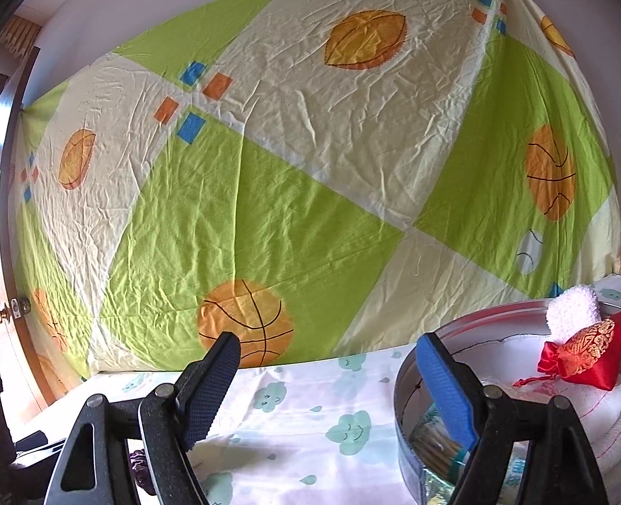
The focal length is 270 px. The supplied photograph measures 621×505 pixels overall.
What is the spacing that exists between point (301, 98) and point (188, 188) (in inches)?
7.61

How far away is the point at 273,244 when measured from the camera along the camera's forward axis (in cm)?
33.9

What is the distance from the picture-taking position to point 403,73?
0.978ft

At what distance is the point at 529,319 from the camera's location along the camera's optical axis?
9.46 inches

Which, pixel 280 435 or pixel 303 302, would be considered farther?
pixel 303 302

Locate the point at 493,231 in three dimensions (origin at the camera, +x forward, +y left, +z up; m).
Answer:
(0.336, -0.274, 0.034)

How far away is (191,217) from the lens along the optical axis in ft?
1.128

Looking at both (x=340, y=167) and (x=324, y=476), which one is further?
(x=340, y=167)

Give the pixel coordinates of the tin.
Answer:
[404,399]

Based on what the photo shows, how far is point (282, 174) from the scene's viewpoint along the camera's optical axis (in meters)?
0.327

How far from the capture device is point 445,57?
290 millimetres

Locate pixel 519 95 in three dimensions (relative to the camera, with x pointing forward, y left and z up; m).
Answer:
(0.292, -0.347, 0.274)

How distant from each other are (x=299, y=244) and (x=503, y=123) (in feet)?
1.226

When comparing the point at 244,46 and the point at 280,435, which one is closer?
the point at 280,435

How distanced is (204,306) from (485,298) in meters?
0.425

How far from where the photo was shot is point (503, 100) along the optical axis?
29.7 centimetres

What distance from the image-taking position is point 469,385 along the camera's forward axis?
0.227 ft

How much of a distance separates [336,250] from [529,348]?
0.923 ft

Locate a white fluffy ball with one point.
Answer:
[572, 312]
